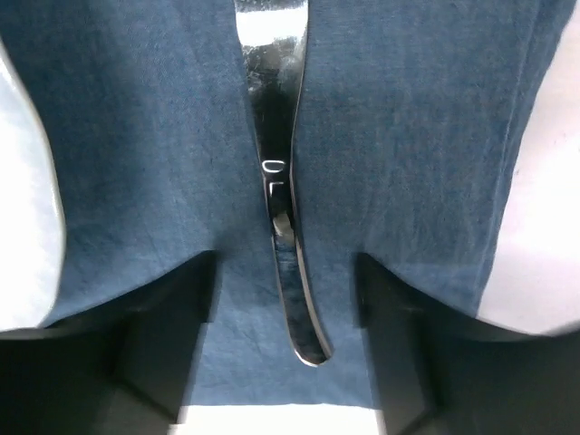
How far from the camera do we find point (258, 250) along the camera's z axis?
5.92 inches

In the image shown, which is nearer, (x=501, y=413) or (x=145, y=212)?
(x=501, y=413)

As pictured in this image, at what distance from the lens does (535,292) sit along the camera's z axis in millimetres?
159

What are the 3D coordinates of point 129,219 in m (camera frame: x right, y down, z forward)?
(-0.070, 0.002, 0.147)

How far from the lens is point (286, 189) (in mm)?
135

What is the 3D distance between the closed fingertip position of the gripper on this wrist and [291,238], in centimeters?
1.0

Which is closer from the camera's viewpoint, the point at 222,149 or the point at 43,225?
the point at 43,225

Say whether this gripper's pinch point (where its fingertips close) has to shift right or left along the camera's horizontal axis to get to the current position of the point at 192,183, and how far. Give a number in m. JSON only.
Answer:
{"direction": "left", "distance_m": 0.035}

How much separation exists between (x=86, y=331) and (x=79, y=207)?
0.095m

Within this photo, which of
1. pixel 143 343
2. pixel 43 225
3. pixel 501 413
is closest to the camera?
pixel 501 413

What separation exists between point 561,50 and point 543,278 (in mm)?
95

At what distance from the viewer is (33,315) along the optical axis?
128mm

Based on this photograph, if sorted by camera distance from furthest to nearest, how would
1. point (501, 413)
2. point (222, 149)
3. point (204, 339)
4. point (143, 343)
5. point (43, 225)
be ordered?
point (204, 339) > point (222, 149) > point (43, 225) > point (143, 343) > point (501, 413)

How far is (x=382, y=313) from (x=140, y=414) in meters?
0.065

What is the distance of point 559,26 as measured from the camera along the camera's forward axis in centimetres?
10.6

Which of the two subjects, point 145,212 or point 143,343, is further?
point 145,212

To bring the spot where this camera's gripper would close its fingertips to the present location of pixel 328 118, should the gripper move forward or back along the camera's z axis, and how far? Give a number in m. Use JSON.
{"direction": "back", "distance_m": 0.027}

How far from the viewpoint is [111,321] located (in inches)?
3.04

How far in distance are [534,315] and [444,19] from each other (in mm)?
140

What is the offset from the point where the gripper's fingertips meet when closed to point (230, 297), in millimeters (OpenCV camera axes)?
(-25, 19, 15)

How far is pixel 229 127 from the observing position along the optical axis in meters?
0.125

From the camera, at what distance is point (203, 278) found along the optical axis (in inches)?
5.09

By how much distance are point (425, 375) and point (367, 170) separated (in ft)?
0.260

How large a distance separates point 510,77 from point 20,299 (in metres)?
0.184

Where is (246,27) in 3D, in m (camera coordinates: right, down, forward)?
(-0.016, -0.058, 0.109)

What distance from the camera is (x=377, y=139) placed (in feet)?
0.408

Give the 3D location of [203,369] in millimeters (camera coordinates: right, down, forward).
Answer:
(-51, 83, 189)
